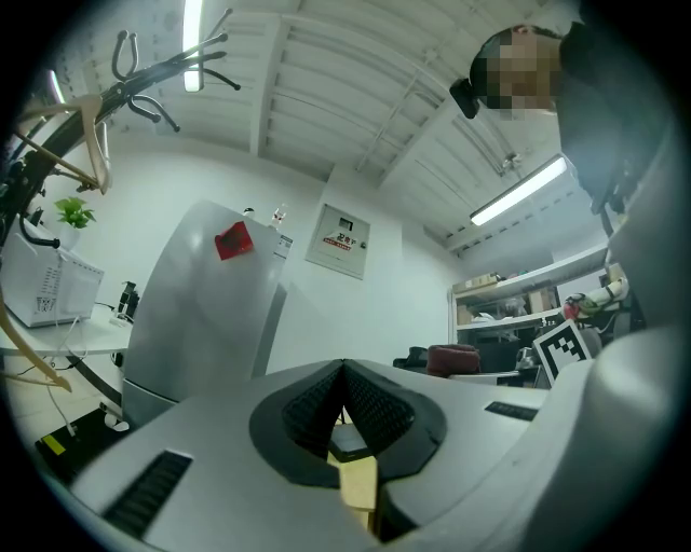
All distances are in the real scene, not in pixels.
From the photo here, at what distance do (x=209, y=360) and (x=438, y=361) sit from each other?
72.8 cm

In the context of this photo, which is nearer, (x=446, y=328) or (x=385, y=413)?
(x=385, y=413)

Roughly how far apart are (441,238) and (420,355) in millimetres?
1949

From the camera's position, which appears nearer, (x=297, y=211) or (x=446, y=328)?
(x=297, y=211)

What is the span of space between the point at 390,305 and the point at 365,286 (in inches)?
10.82

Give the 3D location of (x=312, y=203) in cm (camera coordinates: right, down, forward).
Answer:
(-31.0, -73.8, 155.4)

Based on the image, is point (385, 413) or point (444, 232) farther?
point (444, 232)

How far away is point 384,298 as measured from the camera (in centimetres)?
129.8

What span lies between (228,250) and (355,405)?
72.6 cm

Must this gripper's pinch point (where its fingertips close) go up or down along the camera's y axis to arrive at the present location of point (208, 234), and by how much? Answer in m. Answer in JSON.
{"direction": "up", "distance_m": 0.227}

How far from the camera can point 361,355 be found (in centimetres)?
108.1

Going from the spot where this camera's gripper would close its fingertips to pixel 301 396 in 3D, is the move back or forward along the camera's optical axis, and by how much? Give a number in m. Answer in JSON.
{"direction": "back", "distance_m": 0.046}

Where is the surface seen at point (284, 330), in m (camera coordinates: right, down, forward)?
(-0.359, 0.336, 0.938)

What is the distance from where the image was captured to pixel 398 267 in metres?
1.460

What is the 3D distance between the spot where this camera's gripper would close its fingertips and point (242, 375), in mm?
683

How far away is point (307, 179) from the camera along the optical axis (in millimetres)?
1631

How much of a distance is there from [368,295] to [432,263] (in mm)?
1350

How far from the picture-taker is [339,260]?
48.37 inches

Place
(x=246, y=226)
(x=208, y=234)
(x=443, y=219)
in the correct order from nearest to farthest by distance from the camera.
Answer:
(x=208, y=234)
(x=246, y=226)
(x=443, y=219)

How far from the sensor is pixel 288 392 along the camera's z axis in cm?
6.4

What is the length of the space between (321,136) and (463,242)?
2.382 metres

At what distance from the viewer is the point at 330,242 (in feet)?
4.076

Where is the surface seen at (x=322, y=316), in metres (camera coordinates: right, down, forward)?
(-0.139, 0.271, 1.058)

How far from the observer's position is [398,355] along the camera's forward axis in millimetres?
1426

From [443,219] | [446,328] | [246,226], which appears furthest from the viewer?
[443,219]

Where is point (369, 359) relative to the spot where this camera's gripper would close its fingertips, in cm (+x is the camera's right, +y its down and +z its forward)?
(18.4, 55.6, 98.7)

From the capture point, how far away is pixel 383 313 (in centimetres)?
125.5
